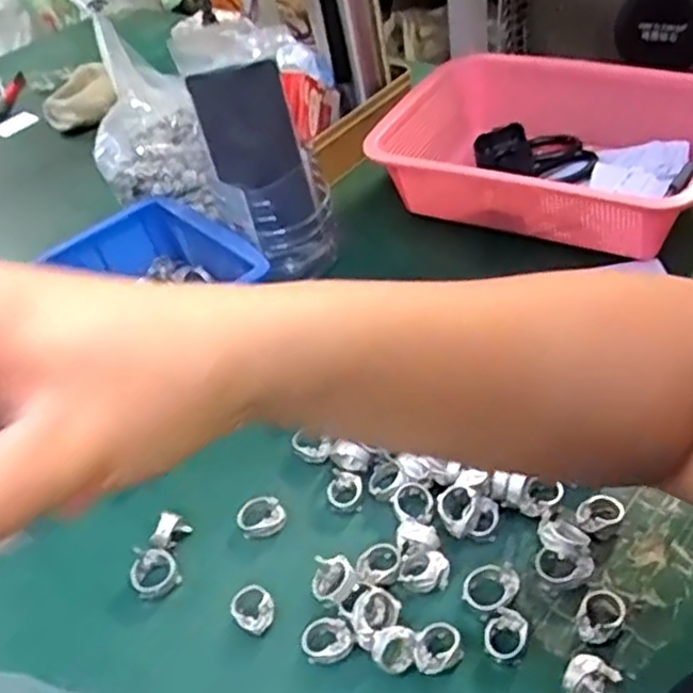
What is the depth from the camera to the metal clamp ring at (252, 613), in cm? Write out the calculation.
Edge pixels: (253, 584), (253, 635)
Actual size across the view ≈ 3.0 cm
Size in the image = 635 - 584 = 51 px
Focal length ≈ 740 px
Distance = focal length · actual size / size in the image = 740 · 3.0 / 51 = 43.5 cm
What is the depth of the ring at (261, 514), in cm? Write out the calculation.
Edge pixels: (235, 517), (286, 517)
Actual size across the view ≈ 3.3 cm
Size in the image = 286 - 235 = 51 px
Distance = focal length · actual size / size in the image = 740 · 3.3 / 51 = 47.9 cm
